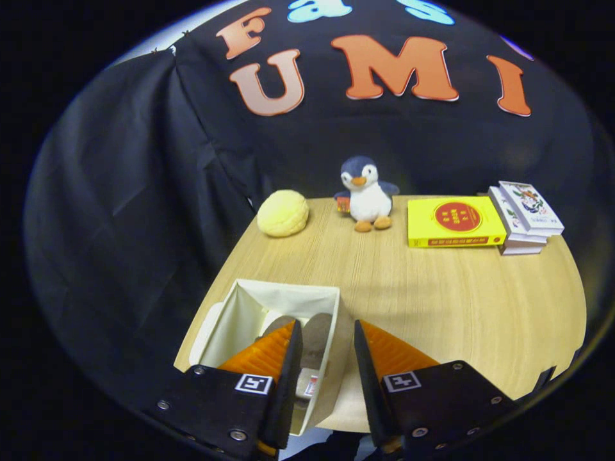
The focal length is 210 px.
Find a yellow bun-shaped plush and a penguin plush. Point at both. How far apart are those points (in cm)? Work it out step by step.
Yellow bun-shaped plush: pixel (282, 212), depth ≈ 59.0 cm
Penguin plush: pixel (366, 195), depth ≈ 54.9 cm
Gap in the image plane ≈ 23.7 cm
Depth gap = 59.0 - 54.9 = 4.1 cm
Total distance = √(gap in the image plane² + depth gap²) = √(23.7² + 4.1²) = 24.1 cm
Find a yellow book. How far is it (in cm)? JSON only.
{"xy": [453, 223], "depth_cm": 46.9}
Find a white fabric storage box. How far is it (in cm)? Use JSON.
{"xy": [287, 289], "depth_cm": 31.0}
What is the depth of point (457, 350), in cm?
29.0
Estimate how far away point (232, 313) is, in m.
0.328
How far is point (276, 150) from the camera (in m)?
0.796
